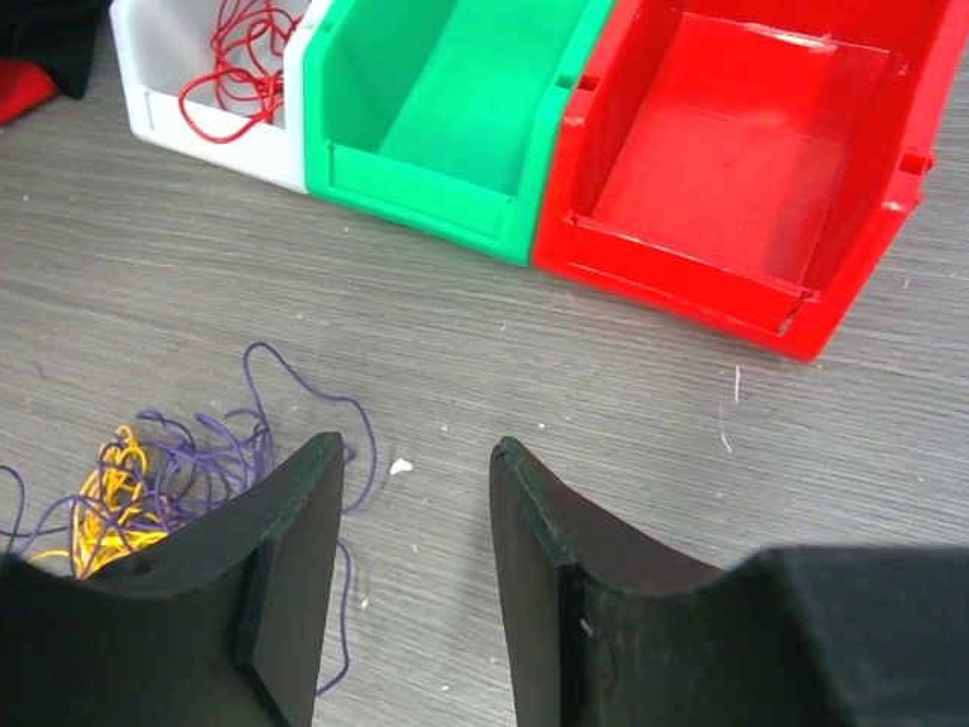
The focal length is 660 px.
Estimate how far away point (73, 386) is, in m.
0.366
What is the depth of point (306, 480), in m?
0.111
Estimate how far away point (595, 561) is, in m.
0.077
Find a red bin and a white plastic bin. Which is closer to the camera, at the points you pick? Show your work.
Red bin: pixel (742, 152), depth ≈ 30.9 cm
White plastic bin: pixel (158, 71), depth ≈ 35.5 cm
Comparison: 30.9 < 35.5
Answer: red bin
